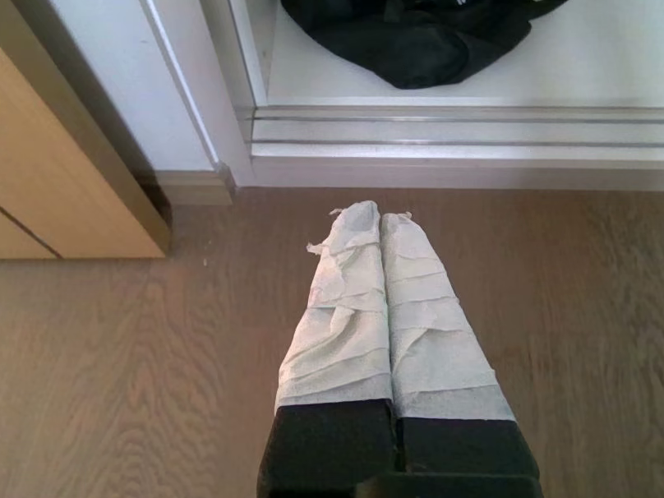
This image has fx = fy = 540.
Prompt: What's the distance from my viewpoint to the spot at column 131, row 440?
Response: roughly 25.8 inches

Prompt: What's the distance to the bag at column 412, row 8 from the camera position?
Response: roughly 28.4 inches

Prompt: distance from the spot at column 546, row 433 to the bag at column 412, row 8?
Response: roughly 22.6 inches

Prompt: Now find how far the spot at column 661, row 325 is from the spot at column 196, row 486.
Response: roughly 24.4 inches

